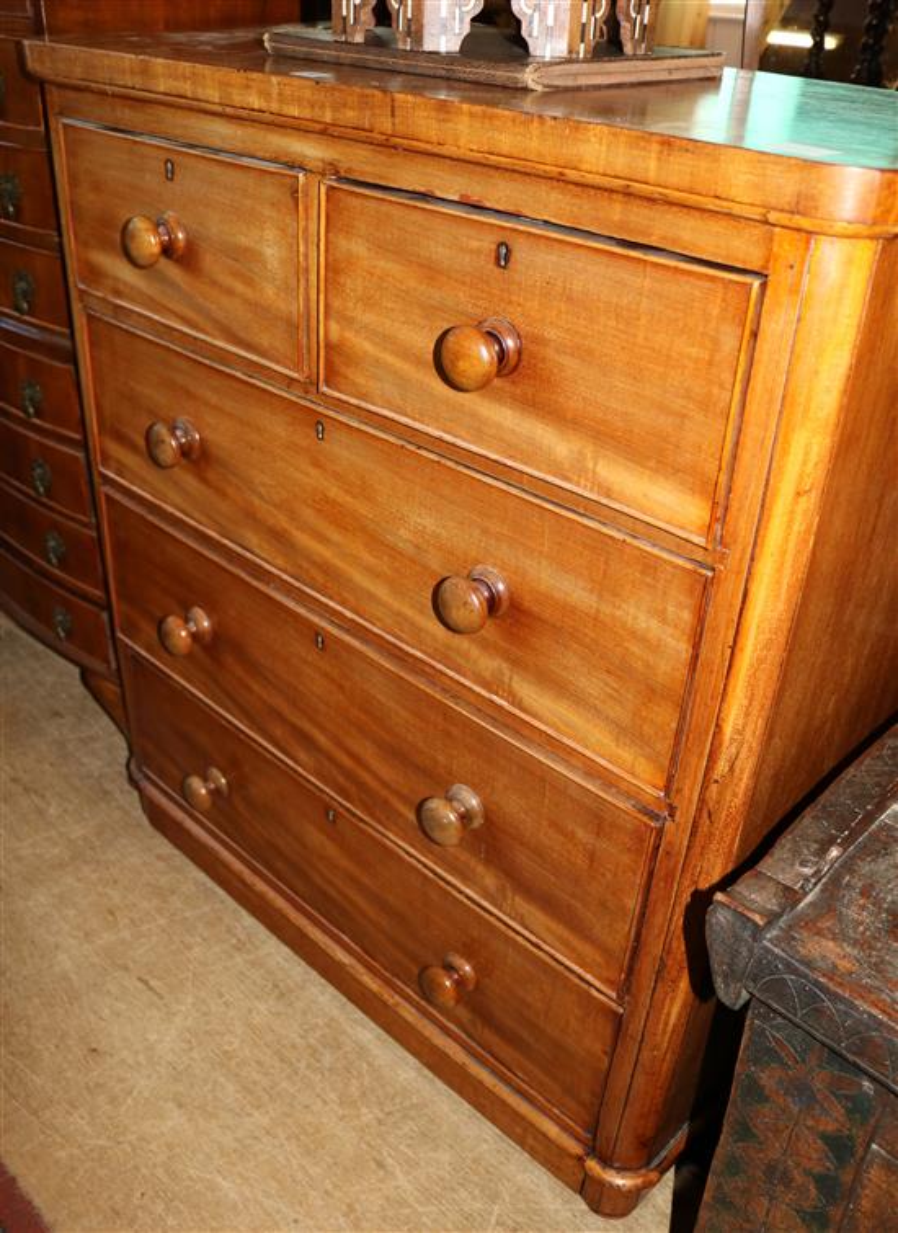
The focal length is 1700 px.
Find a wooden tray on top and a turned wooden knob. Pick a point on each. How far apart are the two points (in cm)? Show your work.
Wooden tray on top: pixel (492, 61), depth: about 160.0 cm
Turned wooden knob: pixel (477, 353), depth: about 148.4 cm
Offset across the image: about 29.3 cm
Depth offset = 160.0 - 148.4 = 11.6 cm
Total distance = sqrt(offset across the image^2 + depth offset^2) = sqrt(29.3^2 + 11.6^2) = 31.5 cm
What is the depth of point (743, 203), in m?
1.33
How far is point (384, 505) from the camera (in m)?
1.72
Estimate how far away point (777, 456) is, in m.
1.39
